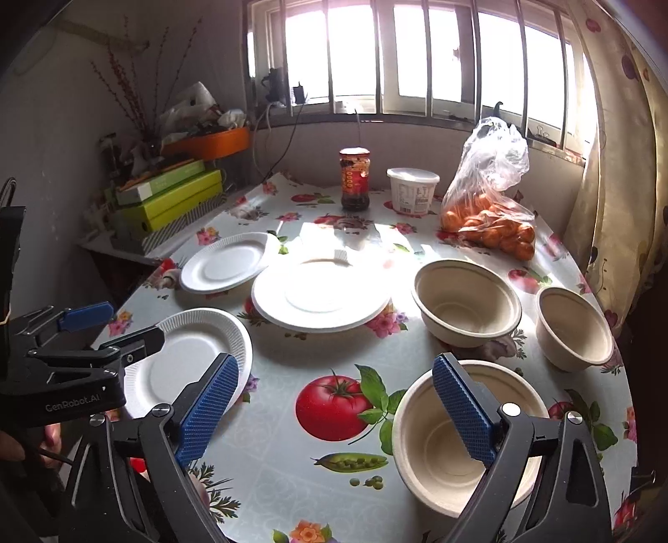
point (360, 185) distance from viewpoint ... 52.6 cm.
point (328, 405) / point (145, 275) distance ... 98.2 cm.
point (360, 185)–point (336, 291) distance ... 29.7 cm.
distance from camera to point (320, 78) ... 60.0 cm.
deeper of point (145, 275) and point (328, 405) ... Point (145, 275).
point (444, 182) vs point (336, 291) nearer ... Point (336, 291).
